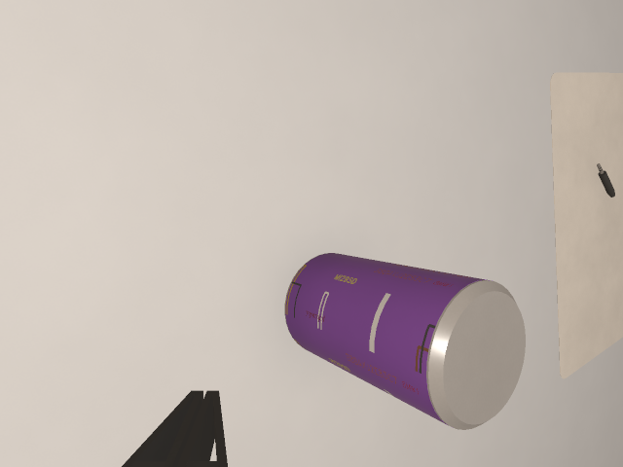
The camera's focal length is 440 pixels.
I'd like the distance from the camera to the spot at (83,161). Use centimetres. About 20.6 cm
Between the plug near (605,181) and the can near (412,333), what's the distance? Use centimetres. About 42.8 cm
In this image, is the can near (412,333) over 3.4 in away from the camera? Yep
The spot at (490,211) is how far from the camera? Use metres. About 0.384 m
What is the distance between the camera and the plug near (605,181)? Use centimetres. About 48.7 cm
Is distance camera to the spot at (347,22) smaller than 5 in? Nope
